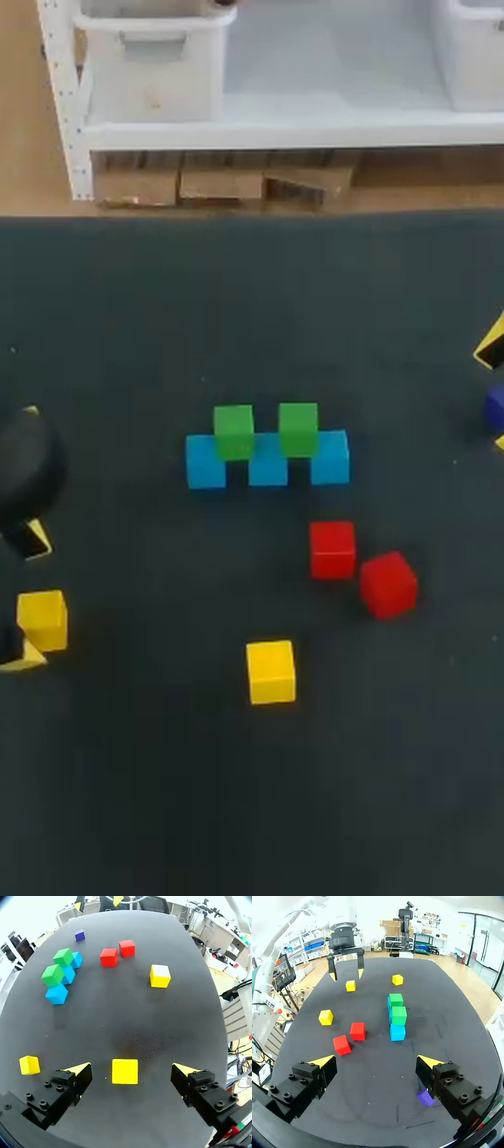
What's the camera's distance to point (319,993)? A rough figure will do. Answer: about 16 in
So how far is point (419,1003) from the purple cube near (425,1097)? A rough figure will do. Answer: about 11 in
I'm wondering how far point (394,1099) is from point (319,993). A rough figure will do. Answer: about 18 in
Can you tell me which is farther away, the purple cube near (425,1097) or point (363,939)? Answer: point (363,939)
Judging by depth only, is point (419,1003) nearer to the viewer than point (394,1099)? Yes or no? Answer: no
